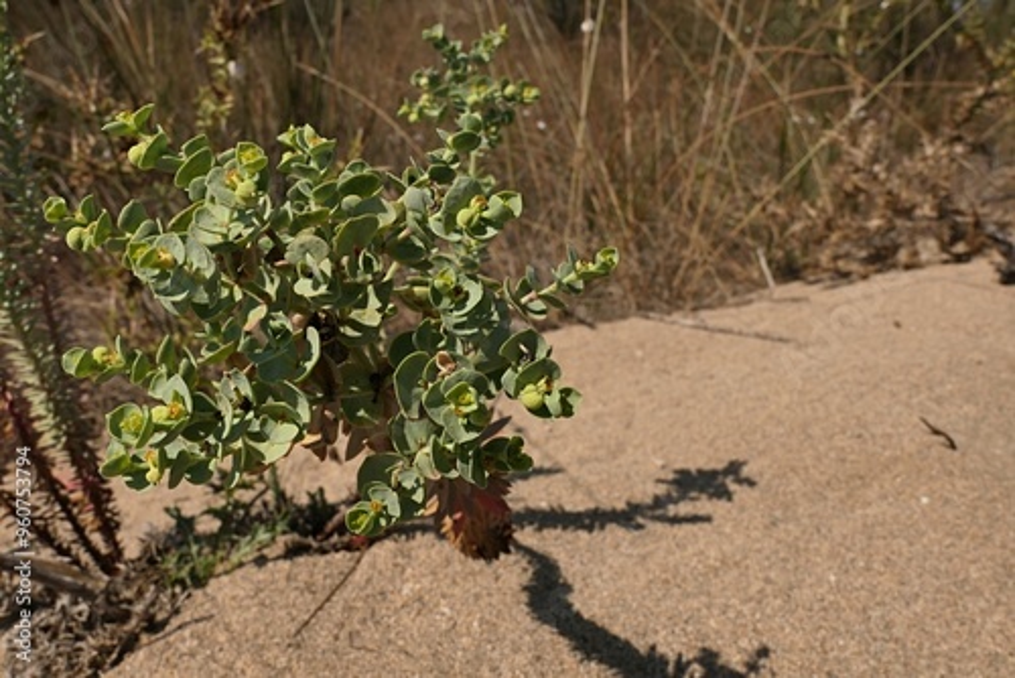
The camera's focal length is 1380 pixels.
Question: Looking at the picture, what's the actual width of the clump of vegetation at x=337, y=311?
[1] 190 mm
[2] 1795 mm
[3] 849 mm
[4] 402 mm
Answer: [1]

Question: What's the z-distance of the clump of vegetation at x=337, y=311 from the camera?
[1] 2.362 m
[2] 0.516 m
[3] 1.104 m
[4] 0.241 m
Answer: [2]

